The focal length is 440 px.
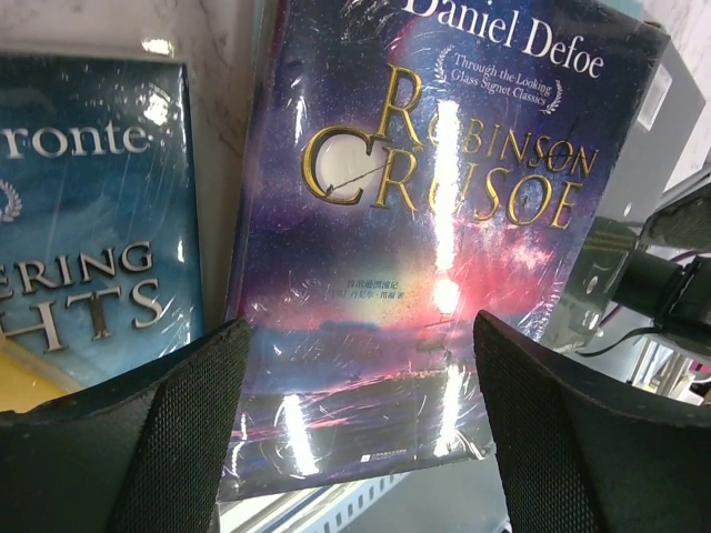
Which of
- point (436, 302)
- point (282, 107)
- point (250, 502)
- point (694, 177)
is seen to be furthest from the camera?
point (694, 177)

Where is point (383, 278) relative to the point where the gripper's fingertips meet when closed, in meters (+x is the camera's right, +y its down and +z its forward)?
(0.010, -0.015, 0.012)

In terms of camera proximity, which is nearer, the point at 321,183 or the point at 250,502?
the point at 321,183

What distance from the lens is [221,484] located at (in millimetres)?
174

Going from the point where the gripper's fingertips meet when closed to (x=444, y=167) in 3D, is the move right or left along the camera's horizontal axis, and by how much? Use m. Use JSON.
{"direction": "right", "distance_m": 0.030}

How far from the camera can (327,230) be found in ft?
0.473

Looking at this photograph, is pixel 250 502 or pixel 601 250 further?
pixel 601 250

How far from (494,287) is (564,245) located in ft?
0.128

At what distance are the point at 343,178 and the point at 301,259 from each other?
3.0 centimetres

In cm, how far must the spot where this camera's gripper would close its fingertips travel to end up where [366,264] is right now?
2.1

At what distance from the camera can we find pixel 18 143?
10.7 cm

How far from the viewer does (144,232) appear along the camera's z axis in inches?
5.30

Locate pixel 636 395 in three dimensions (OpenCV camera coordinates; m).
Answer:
(0.050, 0.023, 0.078)

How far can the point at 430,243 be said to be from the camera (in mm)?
163

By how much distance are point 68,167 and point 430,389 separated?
0.160 m

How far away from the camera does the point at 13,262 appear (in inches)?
4.54

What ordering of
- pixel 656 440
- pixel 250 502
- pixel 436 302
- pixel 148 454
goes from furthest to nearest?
pixel 250 502 > pixel 436 302 > pixel 148 454 > pixel 656 440

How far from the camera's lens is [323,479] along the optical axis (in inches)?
7.71

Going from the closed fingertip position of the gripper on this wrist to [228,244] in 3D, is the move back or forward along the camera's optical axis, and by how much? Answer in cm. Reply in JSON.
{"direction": "forward", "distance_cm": 3.0}

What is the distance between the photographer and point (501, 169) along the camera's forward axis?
0.529 feet

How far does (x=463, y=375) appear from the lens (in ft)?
0.670

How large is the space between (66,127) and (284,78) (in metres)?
0.058

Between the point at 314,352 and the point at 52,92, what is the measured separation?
11.1cm

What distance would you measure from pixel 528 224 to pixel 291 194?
101mm

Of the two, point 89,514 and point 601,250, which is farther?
point 601,250

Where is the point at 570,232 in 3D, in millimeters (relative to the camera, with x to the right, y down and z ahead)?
(92, -16, 192)

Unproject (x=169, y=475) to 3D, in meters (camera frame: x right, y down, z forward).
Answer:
(-0.040, 0.043, 0.089)
